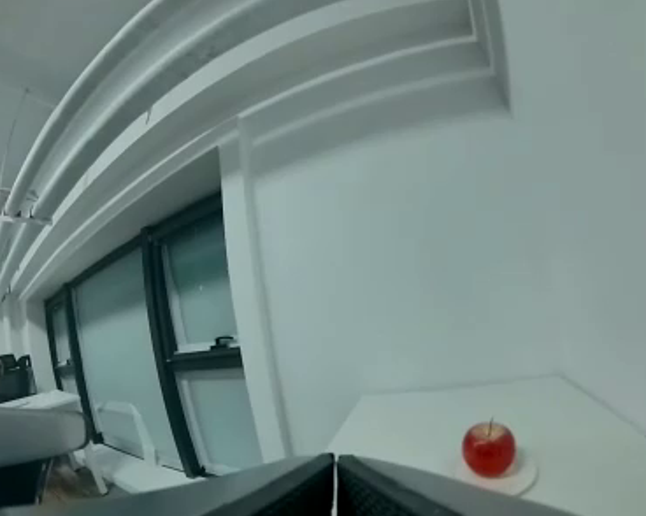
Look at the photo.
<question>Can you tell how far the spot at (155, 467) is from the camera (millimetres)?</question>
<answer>1397 mm</answer>
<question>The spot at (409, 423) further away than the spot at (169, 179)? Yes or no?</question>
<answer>no</answer>
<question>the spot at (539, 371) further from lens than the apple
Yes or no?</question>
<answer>yes</answer>
